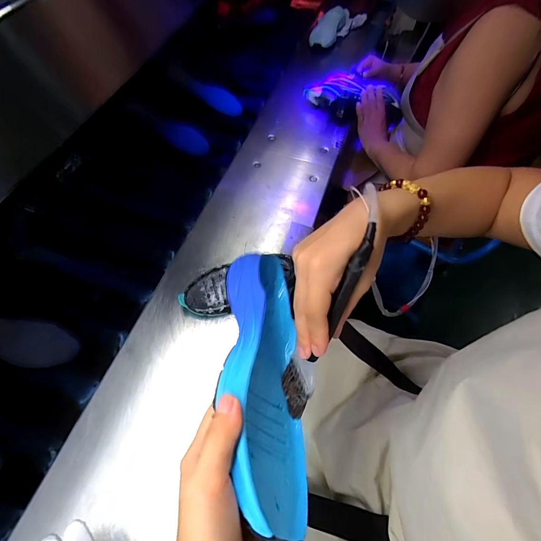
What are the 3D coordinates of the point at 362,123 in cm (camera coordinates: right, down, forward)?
(25.0, -39.9, 83.6)

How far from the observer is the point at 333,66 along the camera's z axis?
1148mm

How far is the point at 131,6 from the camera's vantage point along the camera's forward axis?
0.726m

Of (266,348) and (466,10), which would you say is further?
(466,10)

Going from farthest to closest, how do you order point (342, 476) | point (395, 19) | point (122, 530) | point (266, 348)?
point (395, 19) > point (122, 530) > point (342, 476) > point (266, 348)

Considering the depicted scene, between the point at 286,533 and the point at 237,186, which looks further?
the point at 237,186

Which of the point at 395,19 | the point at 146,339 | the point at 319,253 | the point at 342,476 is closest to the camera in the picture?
the point at 319,253

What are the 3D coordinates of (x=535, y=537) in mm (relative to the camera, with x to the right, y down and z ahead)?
(136, 137, 158)

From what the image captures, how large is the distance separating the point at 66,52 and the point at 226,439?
2.939 feet

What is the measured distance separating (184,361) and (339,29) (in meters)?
1.289

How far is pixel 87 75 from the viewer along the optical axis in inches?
29.42

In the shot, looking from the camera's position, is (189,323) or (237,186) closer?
(189,323)

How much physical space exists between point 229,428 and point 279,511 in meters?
0.067

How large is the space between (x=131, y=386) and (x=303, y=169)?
1.955 feet

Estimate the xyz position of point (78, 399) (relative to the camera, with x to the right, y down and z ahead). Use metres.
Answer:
(-0.324, 0.217, 0.521)

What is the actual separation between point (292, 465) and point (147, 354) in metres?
0.356

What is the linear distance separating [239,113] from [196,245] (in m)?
0.536

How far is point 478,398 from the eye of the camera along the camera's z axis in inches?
8.53

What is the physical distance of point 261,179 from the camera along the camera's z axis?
28.62 inches

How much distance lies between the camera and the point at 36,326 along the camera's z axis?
54.9 centimetres

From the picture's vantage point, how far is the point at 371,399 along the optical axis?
1.371 feet

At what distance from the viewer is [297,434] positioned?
0.865 ft

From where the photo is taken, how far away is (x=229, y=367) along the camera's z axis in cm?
23.5
